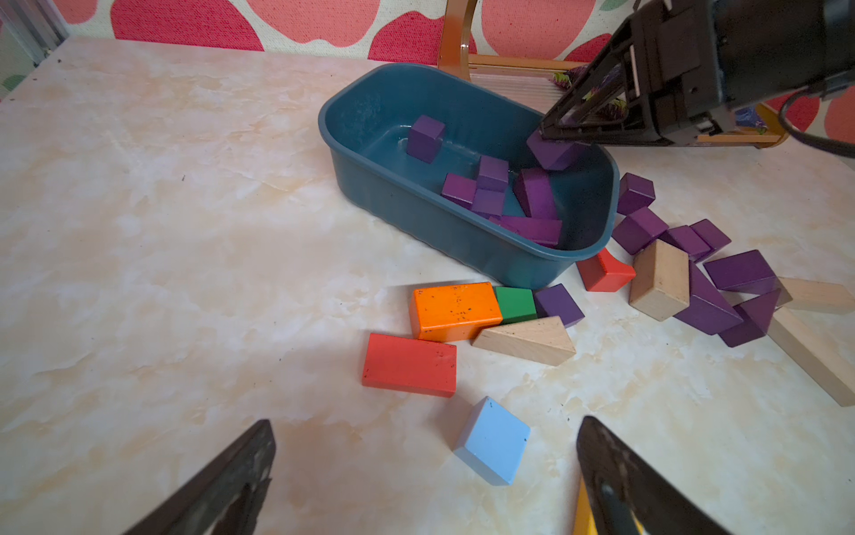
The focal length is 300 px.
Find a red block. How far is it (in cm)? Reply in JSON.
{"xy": [410, 363], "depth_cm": 19.3}
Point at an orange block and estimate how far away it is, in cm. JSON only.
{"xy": [456, 310], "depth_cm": 20.3}
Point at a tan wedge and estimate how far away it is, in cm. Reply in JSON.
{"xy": [524, 340], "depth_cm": 19.9}
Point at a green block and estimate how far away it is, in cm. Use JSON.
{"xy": [515, 303], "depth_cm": 22.7}
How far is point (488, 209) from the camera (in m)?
0.258
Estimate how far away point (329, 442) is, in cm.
17.6
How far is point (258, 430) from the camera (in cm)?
8.8
